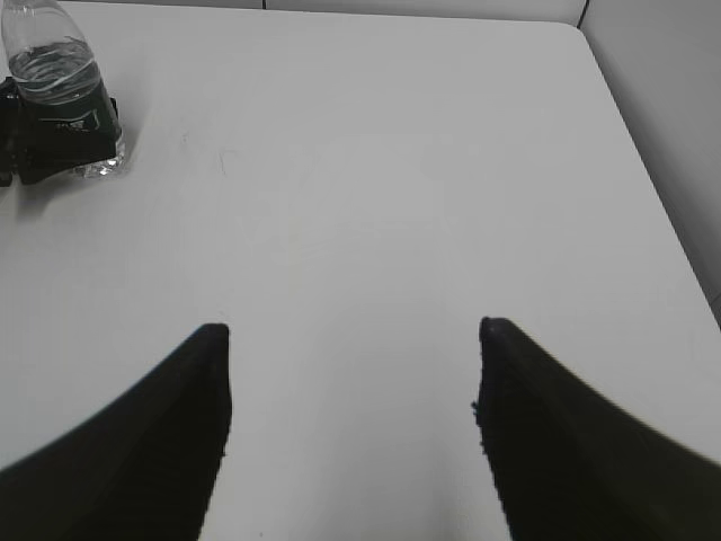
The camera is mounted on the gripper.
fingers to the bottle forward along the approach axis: 33.4 centimetres
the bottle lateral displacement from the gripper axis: 21.8 centimetres left
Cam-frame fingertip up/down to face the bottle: up
